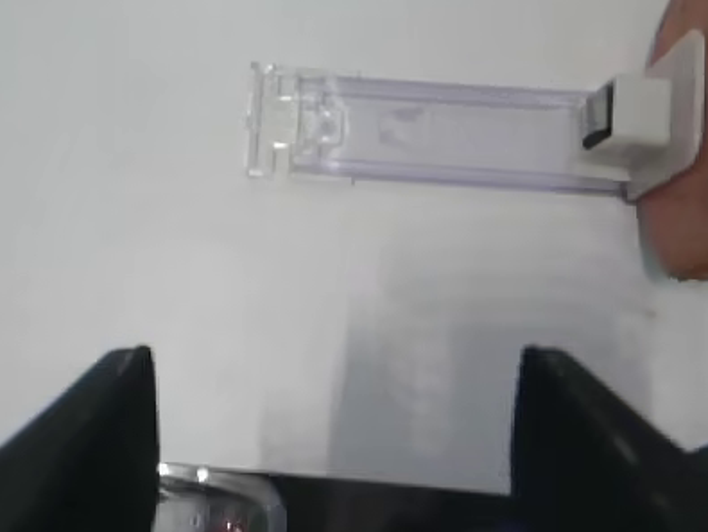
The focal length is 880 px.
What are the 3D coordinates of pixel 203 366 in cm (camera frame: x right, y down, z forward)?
(-4.8, 3.2, 28.5)

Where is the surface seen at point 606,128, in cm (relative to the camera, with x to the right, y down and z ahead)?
(7.3, -4.0, 25.3)

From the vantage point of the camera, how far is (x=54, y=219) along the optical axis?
288mm

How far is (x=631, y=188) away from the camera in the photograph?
276 millimetres

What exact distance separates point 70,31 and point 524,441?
0.776 ft

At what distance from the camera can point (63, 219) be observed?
28.8 cm

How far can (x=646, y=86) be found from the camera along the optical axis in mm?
249

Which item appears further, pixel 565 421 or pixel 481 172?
pixel 481 172

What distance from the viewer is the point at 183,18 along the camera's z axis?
0.29 meters

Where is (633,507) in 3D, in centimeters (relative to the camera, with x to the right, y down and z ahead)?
(2.5, 2.1, 8.3)

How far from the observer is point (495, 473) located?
0.28 meters

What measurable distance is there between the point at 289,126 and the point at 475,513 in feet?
0.45

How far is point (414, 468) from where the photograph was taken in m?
0.28

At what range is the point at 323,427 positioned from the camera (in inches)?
11.19

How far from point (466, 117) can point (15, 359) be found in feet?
0.55

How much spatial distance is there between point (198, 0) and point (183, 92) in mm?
33

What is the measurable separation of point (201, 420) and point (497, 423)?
0.09m

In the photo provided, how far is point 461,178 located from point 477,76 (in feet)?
0.12

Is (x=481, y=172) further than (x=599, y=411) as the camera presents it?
Yes

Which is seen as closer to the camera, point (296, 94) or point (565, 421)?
point (565, 421)

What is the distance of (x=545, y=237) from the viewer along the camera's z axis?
0.947ft
